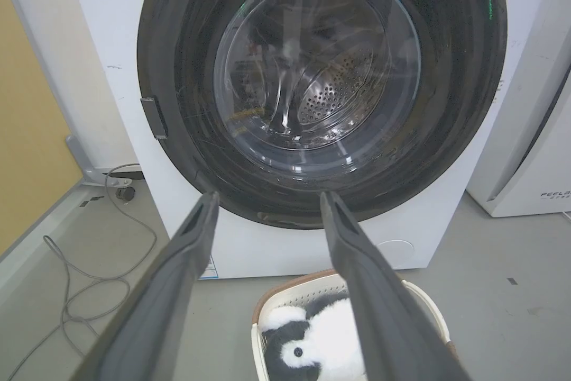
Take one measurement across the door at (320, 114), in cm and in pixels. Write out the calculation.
True size ≈ 48.4 cm
Edge pixels: (146, 114), (485, 114)
Size in pixels = 485 − 146 = 339 px
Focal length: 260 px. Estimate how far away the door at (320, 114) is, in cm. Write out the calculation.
Depth = focal length × true size ÷ size in pixels = 260 × 48.4 ÷ 339 = 37.1 cm
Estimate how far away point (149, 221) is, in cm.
89.5
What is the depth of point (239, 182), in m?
0.451
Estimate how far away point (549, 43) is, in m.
0.539
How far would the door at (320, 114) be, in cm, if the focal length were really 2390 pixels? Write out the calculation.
Depth = focal length × true size ÷ size in pixels = 2390 × 48.4 ÷ 339 = 341.2 cm
